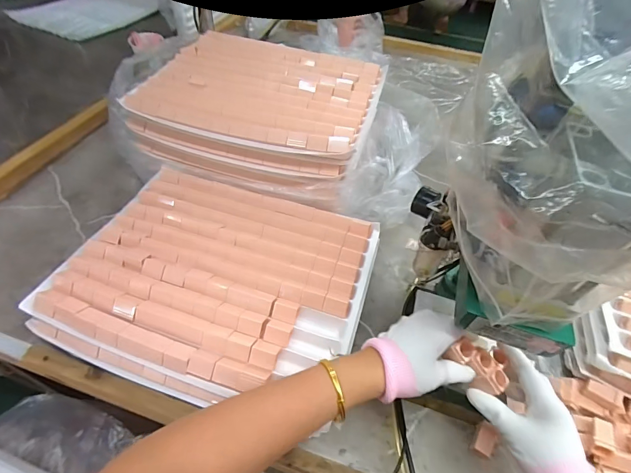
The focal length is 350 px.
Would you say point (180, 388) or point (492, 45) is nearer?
point (492, 45)

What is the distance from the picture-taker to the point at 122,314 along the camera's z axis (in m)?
0.419

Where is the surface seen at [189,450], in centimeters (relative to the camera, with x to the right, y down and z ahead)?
(-9.6, 16.4, 26.5)

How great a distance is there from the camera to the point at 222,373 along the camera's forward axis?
0.387 meters

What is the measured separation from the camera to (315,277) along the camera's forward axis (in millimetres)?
469

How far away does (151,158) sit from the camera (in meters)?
0.606

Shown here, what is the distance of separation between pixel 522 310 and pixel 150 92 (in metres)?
0.593

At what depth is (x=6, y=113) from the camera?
0.600 m

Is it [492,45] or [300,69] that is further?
[300,69]

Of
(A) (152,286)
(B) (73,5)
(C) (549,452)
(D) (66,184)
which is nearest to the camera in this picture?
(C) (549,452)

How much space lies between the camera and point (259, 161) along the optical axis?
1.785ft

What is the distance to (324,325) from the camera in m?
0.435

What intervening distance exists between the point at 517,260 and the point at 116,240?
48.8 centimetres

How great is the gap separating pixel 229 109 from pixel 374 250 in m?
0.315

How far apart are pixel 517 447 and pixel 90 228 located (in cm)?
66.0

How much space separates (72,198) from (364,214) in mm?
531

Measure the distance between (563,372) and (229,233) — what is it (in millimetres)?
502

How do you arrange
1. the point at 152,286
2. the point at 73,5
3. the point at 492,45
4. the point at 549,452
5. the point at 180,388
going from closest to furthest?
1. the point at 492,45
2. the point at 549,452
3. the point at 180,388
4. the point at 152,286
5. the point at 73,5

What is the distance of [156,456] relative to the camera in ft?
0.866

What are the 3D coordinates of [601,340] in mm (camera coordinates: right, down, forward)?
(356, 130, 431)

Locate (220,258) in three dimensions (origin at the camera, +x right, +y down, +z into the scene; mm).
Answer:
(-133, 30, 485)

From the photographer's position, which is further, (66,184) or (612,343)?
(66,184)

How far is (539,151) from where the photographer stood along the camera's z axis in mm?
219
